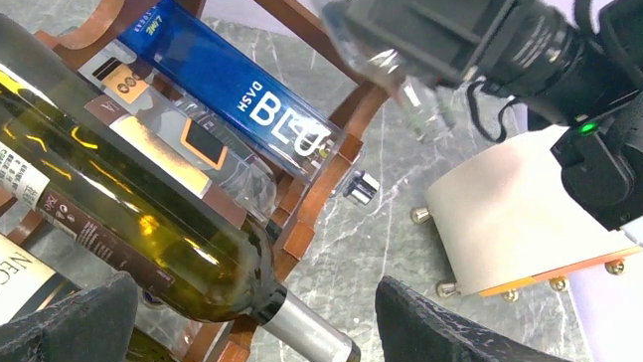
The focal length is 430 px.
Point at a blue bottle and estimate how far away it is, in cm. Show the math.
Position in the image: (169, 38)
Opposite edges: (214, 111), (253, 62)
Span in the image = sqrt((253 - 214)^2 + (111 - 62)^2) = 63 px
Real span: about 5.8 cm
Depth = focal length * real span / span in the image = 430 * 5.8 / 63 = 39.6 cm
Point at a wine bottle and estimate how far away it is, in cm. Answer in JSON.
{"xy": [26, 120], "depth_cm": 19.9}
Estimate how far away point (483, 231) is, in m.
0.549
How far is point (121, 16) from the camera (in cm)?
31.3
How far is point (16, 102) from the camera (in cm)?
19.8
